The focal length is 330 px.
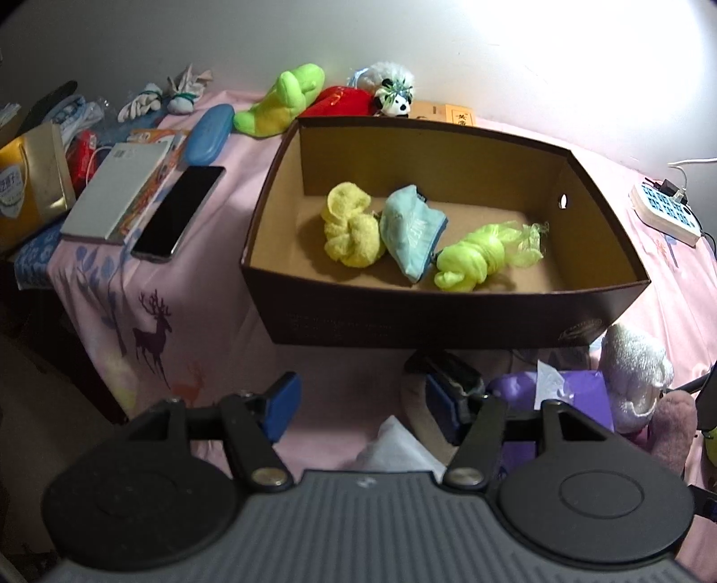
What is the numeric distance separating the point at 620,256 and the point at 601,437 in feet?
0.875

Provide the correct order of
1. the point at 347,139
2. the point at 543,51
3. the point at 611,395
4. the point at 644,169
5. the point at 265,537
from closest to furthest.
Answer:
1. the point at 265,537
2. the point at 611,395
3. the point at 347,139
4. the point at 543,51
5. the point at 644,169

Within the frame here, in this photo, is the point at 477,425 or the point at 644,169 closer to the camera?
the point at 477,425

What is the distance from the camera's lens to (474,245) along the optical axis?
30.2 cm

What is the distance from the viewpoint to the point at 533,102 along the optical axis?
1.683 feet

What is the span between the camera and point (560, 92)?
1.561 ft

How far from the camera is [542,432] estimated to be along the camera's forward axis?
7.7 cm

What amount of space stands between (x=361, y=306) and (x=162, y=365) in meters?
0.291

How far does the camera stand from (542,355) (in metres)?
0.294

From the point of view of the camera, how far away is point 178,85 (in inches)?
21.43

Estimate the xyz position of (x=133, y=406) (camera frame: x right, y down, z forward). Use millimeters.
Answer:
(-323, 147, 355)

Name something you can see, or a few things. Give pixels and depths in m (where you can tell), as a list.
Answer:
- grey notebook (117, 197): 0.408 m
- blue glasses case (209, 141)
- pink cloth (147, 287): 0.337 m
- black phone (179, 212): 0.387 m

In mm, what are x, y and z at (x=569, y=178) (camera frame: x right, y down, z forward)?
(239, -144, 331)

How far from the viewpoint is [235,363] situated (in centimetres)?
28.2

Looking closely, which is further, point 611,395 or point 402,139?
point 402,139

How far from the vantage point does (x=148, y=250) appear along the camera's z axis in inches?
14.11

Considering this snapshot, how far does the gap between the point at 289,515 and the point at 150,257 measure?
0.418m

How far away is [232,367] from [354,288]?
15.9cm
